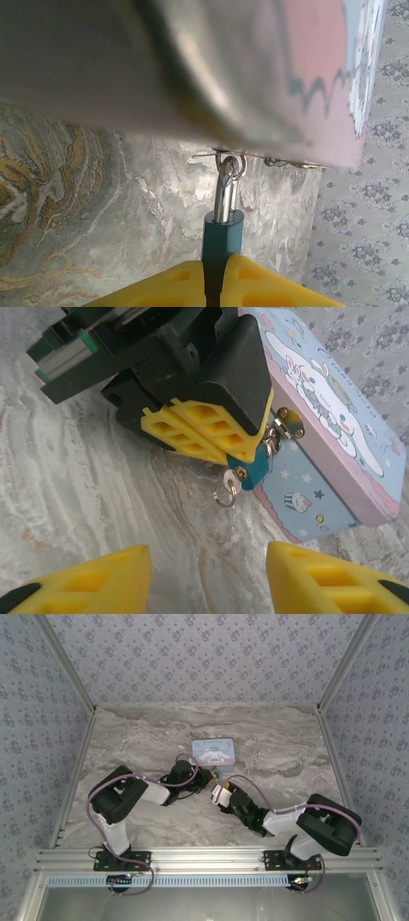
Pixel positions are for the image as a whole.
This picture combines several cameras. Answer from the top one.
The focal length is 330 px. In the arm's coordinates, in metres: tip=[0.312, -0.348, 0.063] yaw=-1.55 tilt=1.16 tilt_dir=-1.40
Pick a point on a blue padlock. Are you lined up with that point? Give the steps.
Blue padlock: at (222, 240)
Where the gripper would land, going straight down: (90, 240)
Gap right in the picture ~ -0.001 m
Gap up in the picture ~ 0.014 m
Picture right, in the arm's axes = (cos(yaw), sin(yaw)) = (cos(-1.55), sin(-1.55)) = (0.021, -1.000)
Picture up, in the arm's axes = (-sin(yaw), cos(yaw)) = (1.000, 0.021)
Move = gap right * picture right + gap up * picture up = -0.001 * (0.021, -1.000) + 0.014 * (1.000, 0.021) = (0.014, 0.001) m
Target = tip + move = (0.312, -0.348) + (0.014, 0.001) = (0.326, -0.347) m
Distance to move = sqrt(0.014**2 + 0.001**2) = 0.014 m
Lined up (within 0.02 m)? 0.014 < 0.02, so yes
